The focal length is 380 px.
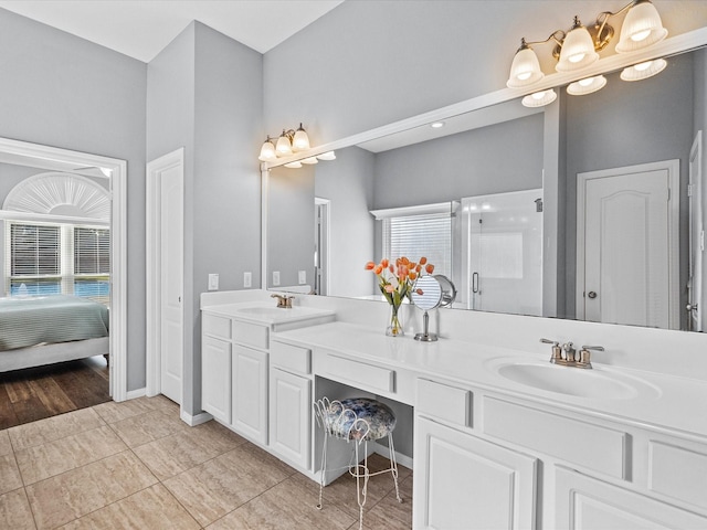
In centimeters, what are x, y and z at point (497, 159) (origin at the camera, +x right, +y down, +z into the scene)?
(72, -53, 188)

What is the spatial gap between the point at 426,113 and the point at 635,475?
1818 mm

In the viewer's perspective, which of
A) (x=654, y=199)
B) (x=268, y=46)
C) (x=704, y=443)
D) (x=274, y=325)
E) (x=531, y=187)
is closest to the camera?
(x=704, y=443)

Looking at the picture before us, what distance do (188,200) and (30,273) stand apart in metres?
5.01

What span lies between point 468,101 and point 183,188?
2.11 meters

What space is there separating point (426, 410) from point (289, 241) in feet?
6.04

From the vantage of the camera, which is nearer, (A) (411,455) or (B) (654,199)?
(B) (654,199)

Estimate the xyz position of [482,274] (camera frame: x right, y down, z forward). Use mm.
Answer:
(653, 48, 1905)

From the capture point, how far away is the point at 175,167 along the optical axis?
3.08 m

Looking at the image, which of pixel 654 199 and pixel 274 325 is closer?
pixel 654 199

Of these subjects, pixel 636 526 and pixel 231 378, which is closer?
pixel 636 526

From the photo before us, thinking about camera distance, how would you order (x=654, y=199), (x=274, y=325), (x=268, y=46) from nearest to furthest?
(x=654, y=199)
(x=274, y=325)
(x=268, y=46)

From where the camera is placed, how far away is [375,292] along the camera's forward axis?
233 centimetres

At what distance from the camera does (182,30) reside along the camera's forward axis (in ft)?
9.52

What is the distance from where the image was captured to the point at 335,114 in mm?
2613

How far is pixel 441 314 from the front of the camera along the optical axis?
2023 mm

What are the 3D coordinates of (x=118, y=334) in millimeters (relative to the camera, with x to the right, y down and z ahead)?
(-2006, 590, 3209)

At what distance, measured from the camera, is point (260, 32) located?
9.50 feet

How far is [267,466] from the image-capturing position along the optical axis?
2.23m

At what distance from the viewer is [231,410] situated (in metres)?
2.47

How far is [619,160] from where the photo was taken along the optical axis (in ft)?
4.99

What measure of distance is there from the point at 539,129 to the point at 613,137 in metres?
0.31

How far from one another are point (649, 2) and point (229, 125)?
2.62 meters
